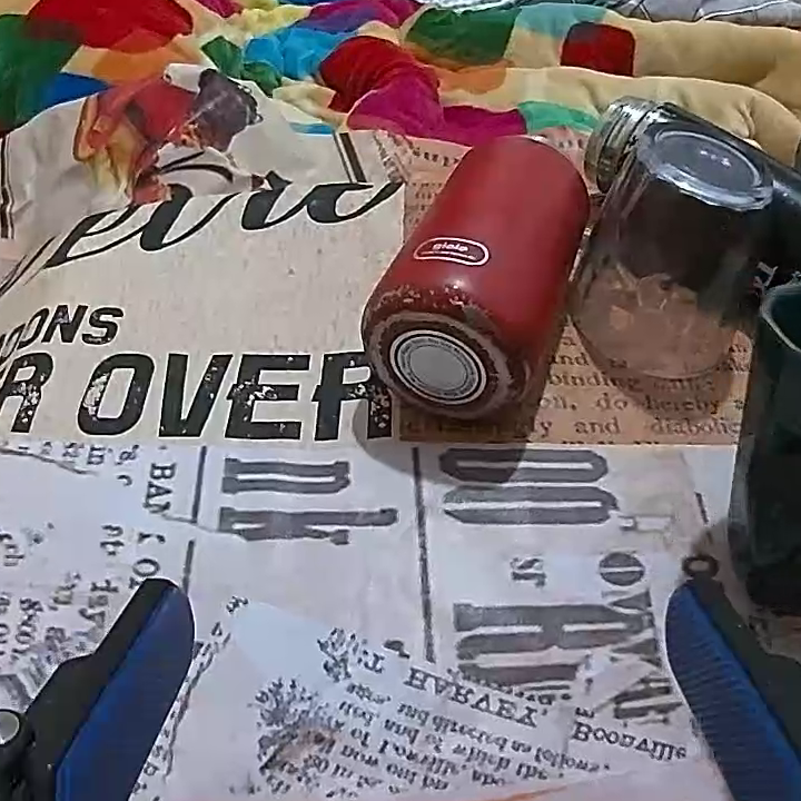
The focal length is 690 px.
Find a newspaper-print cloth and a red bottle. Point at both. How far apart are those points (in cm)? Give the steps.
Newspaper-print cloth: at (431, 791), depth ≈ 15.8 cm
Red bottle: at (462, 319), depth ≈ 19.5 cm
Gap across the image ≈ 12.5 cm
Depth gap = 19.5 - 15.8 = 3.7 cm
Total distance = √(gap across the image² + depth gap²) = √(12.5² + 3.7²) = 13.0 cm
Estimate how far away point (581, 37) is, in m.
0.663
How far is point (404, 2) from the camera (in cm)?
70.7
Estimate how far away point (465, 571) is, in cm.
20.0
